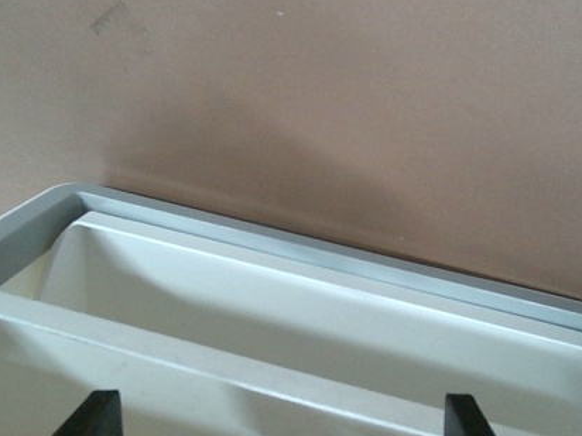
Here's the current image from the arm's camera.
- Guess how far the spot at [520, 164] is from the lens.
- 21.4 cm.
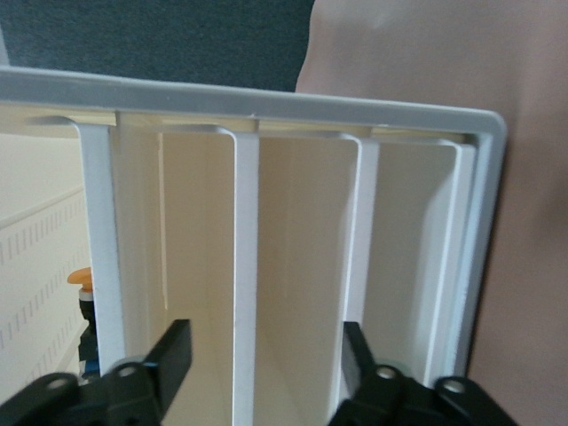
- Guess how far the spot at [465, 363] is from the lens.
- 23.5 cm.
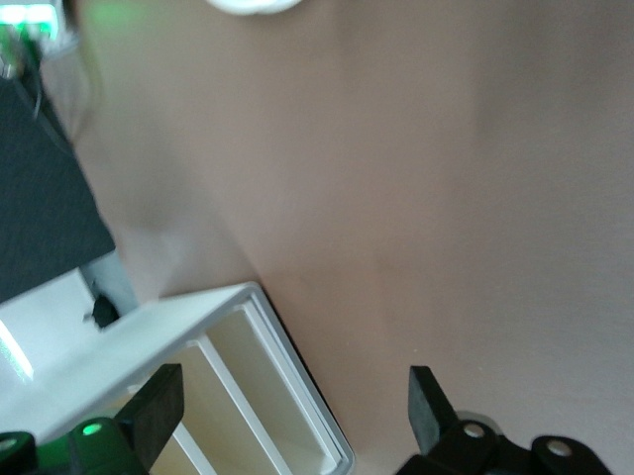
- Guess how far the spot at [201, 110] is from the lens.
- 37.7 cm.
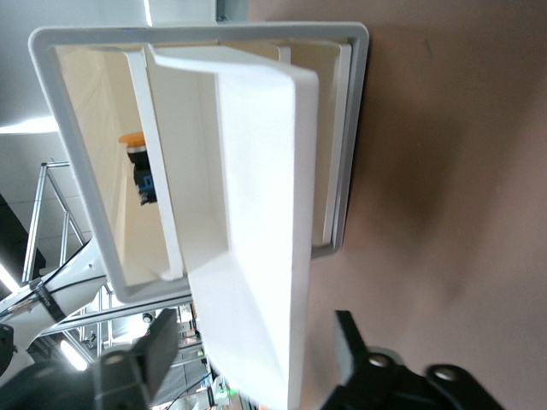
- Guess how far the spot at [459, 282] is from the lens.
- 27.1 cm.
